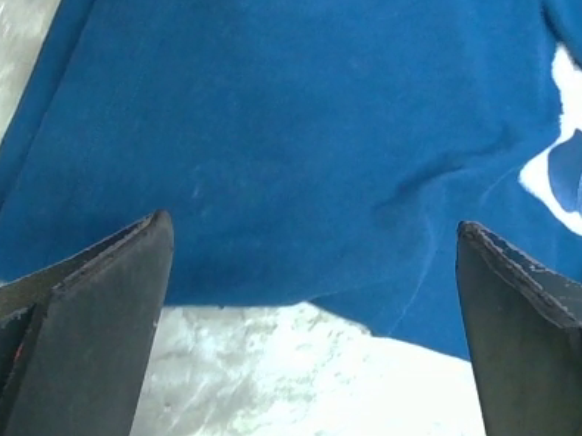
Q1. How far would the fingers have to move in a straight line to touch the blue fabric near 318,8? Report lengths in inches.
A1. 5.5 inches

